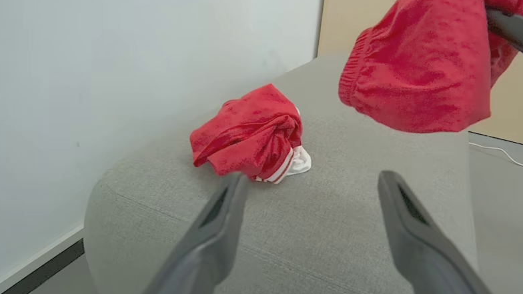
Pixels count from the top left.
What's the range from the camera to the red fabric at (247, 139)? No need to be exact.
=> About 416 mm.
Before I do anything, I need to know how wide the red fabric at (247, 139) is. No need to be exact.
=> About 133 mm.
